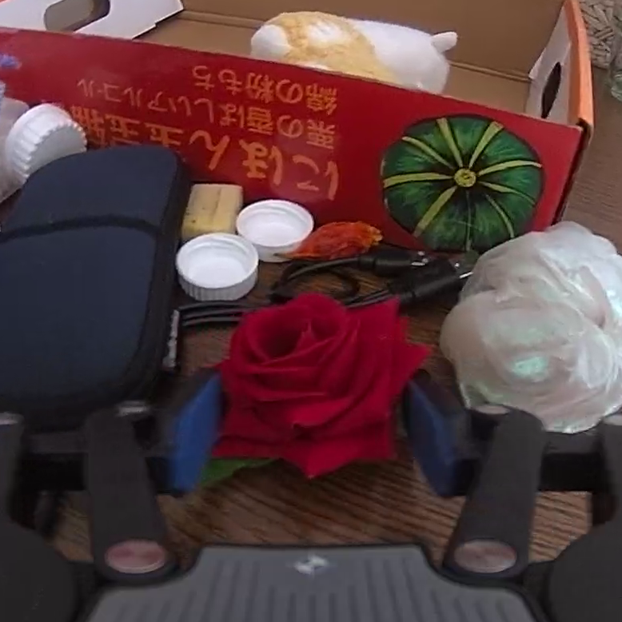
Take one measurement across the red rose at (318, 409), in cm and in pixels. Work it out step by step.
Real size ≈ 4.4 cm
Endpoints: (313, 478), (328, 296)
Apparent size = √((328 - 313)² + (478 - 296)²) = 183 px
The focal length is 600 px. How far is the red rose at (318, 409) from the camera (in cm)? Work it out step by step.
Distance = focal length · real size / apparent size = 600 · 4.4 / 183 = 14.4 cm
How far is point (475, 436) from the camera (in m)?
0.096
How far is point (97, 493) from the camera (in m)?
0.068
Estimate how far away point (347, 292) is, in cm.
21.6
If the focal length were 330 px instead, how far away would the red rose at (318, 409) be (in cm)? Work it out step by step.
Distance = focal length · real size / apparent size = 330 · 4.4 / 183 = 7.9 cm
